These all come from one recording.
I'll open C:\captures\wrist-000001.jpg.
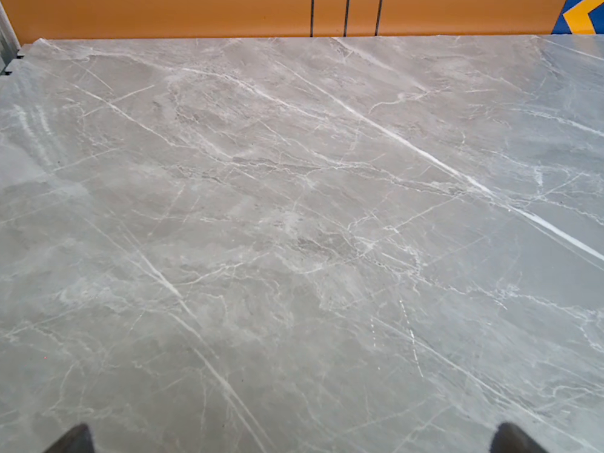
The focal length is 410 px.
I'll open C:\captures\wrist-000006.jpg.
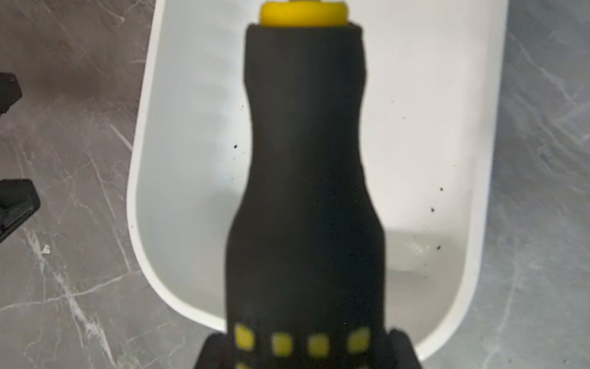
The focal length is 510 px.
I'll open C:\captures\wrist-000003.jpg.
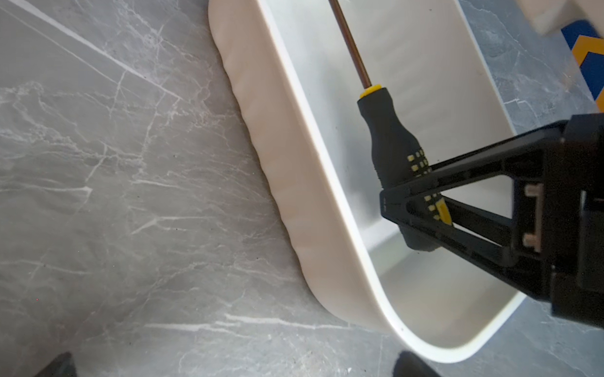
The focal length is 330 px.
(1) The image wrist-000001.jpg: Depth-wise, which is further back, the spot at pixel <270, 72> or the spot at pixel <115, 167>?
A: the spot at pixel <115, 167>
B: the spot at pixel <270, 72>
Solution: B
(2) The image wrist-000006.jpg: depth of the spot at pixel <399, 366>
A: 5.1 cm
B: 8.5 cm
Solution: B
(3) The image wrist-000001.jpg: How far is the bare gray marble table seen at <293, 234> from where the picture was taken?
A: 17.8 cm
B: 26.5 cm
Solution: B
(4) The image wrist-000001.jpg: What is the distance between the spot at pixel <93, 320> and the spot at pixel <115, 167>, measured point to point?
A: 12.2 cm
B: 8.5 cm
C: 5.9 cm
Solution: A
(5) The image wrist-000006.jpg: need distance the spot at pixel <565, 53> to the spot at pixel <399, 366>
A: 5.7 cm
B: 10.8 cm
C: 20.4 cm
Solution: C
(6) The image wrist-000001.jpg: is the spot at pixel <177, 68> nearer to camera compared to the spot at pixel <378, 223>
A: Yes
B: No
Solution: B
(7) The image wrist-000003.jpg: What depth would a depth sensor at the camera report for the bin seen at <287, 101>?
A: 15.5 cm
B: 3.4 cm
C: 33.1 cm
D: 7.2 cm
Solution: A
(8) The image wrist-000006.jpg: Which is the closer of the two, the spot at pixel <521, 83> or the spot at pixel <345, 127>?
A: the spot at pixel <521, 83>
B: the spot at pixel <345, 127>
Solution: B
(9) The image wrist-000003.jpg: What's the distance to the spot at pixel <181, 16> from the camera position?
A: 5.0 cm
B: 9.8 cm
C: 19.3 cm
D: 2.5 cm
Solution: C
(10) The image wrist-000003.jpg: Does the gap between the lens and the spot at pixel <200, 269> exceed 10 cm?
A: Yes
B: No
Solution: A
